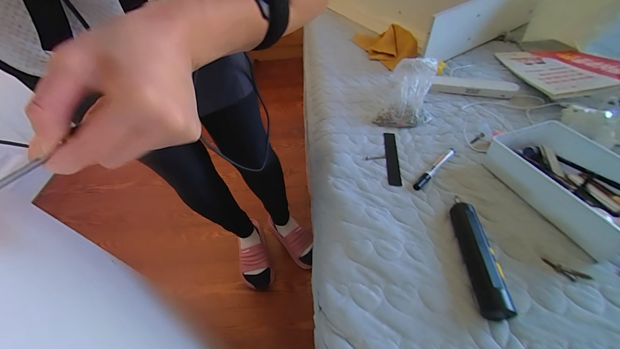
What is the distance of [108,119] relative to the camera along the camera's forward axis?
0.15 m

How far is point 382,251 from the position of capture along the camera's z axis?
0.38m

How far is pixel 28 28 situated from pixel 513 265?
2.234ft

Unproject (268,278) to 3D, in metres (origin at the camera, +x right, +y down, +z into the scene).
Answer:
(-0.124, 0.311, 0.788)

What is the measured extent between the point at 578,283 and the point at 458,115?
0.39m

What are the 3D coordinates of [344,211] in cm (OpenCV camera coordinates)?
(5.6, 6.1, 43.1)

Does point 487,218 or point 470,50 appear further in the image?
point 470,50

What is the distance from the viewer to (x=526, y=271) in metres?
0.36

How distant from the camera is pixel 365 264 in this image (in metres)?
0.37

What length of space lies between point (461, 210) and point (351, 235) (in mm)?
172

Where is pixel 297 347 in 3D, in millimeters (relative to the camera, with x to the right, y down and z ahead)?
(-34, 466, 714)

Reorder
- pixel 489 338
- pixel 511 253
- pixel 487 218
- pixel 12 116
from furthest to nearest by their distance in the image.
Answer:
1. pixel 12 116
2. pixel 487 218
3. pixel 511 253
4. pixel 489 338

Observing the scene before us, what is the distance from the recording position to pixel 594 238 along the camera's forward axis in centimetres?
37.3

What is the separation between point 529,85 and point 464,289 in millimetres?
594

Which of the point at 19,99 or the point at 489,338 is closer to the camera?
the point at 489,338

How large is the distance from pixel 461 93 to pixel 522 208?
14.50 inches

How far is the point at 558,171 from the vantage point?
0.47m

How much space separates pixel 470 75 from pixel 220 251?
3.066 ft

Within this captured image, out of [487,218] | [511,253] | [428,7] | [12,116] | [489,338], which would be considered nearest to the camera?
[489,338]

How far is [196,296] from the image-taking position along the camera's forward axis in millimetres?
807

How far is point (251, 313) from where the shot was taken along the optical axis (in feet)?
2.55

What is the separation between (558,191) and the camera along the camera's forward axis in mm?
382

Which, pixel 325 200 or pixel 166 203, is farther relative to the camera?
pixel 166 203
